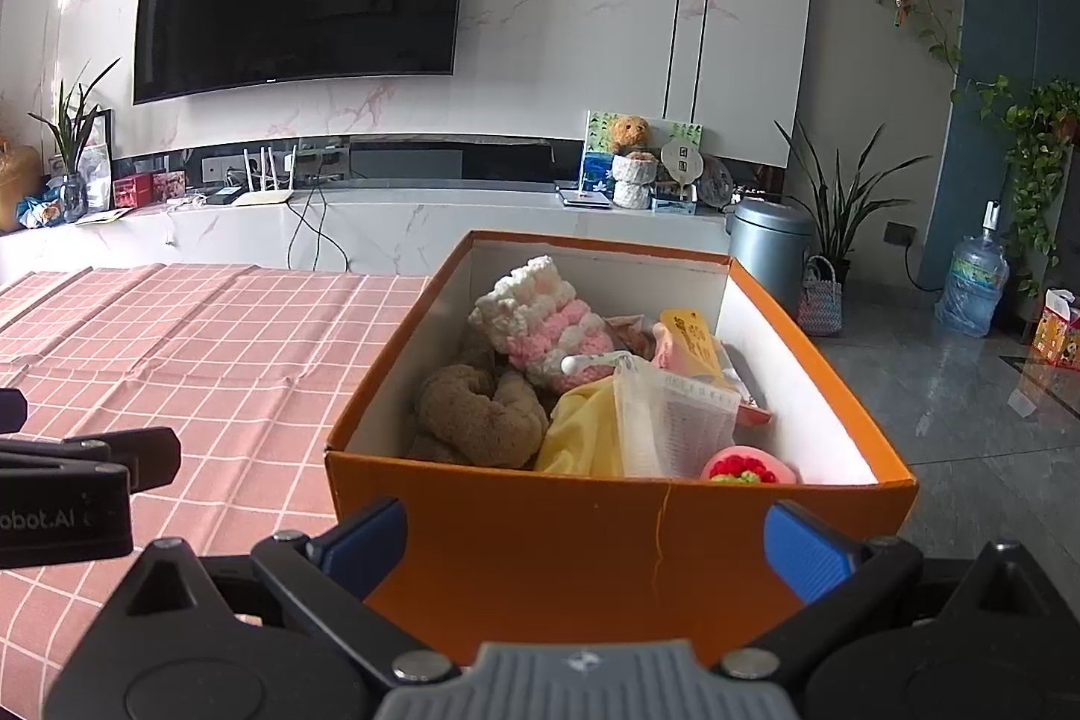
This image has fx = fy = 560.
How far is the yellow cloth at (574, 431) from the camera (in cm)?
27.6
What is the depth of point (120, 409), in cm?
32.6
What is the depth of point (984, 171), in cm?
192.3
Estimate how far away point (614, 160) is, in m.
1.71
